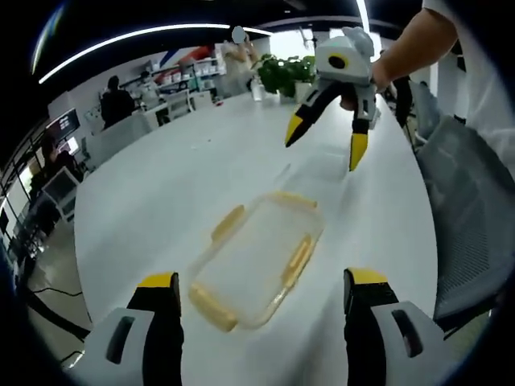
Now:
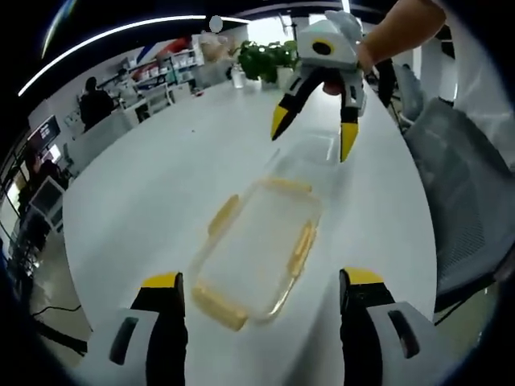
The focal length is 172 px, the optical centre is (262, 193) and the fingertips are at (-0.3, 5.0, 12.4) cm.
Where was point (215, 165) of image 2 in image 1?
[226, 175]
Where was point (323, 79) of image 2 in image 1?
[339, 93]
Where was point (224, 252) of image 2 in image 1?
[225, 258]
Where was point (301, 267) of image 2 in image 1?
[295, 278]
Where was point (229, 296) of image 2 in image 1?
[223, 300]
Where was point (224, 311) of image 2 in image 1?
[215, 313]
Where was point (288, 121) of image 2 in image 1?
[303, 129]
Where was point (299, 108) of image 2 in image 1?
[315, 119]
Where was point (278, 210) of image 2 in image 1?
[282, 223]
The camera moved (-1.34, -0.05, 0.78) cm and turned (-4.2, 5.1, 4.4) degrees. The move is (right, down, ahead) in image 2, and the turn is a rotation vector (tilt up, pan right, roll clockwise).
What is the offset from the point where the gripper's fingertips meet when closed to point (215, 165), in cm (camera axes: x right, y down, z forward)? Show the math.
In image 1: (226, 175)
Lens distortion: small
Without the rotation = (226, 175) rotated by (4.2, -5.1, -4.4) degrees = (207, 165)
Disparity in x = 207 - 215 = -8 px, too small to triangulate
Depth by eye ≈ 31.3 cm
Right of the camera ≈ -8.9 cm
Down from the camera ≈ -5.3 cm
From the fingertips = (right, down, depth) - fingertips = (-8.9, -5.3, 31.3) - (-0.3, 5.0, 12.4) = (-8.6, -10.3, 18.9) cm
Is that point where the fingertips would close? no
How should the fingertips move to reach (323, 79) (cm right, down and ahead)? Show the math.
In image 1: (339, 93)
Lens distortion: too large to triangulate
Depth by eye ≈ 19.8 cm
Right of the camera ≈ 8.9 cm
Down from the camera ≈ -16.7 cm
From the fingertips = (right, down, depth) - fingertips = (8.9, -16.7, 19.8) - (-0.3, 5.0, 12.4) = (9.2, -21.7, 7.4) cm
Is that point where the fingertips would close? no
